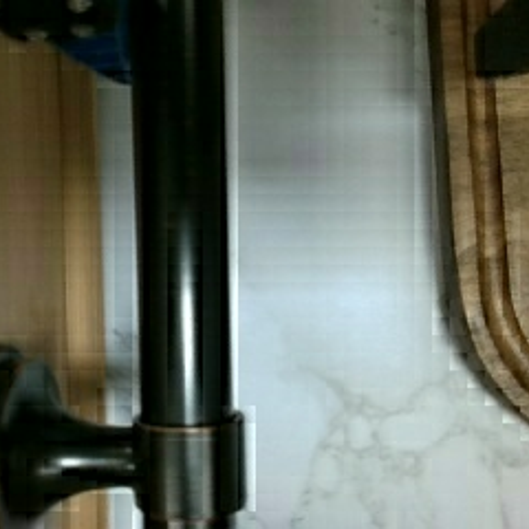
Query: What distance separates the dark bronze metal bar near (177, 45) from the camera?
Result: It's about 14.5 cm away.
